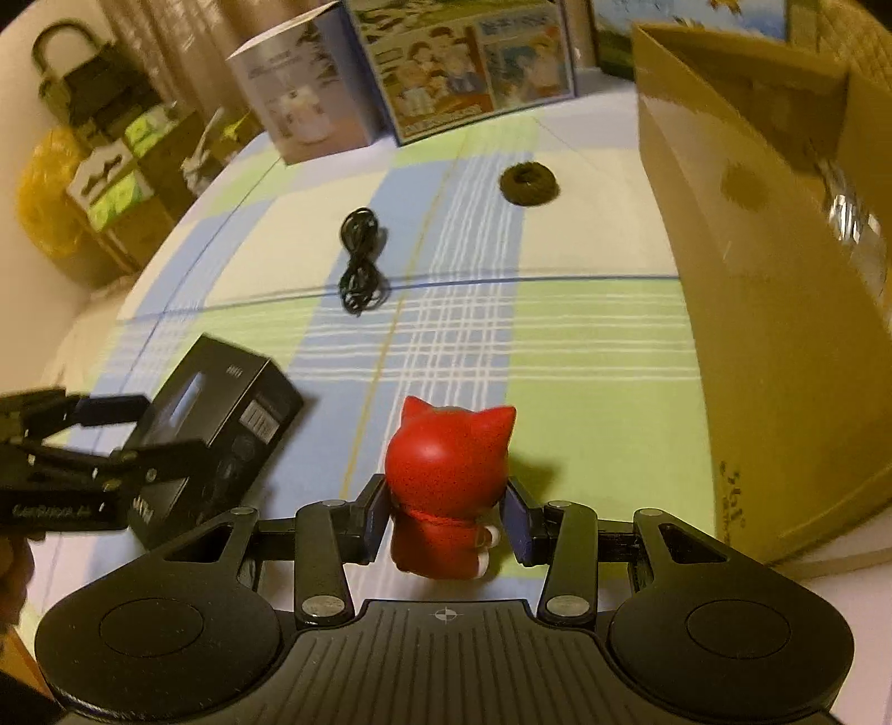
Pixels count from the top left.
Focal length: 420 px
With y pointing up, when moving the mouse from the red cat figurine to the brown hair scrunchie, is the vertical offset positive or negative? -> Positive
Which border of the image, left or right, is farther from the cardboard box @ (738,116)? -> Left
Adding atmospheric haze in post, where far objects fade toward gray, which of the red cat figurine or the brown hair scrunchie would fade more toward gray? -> The brown hair scrunchie
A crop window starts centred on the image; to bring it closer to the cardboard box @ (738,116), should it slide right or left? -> Right
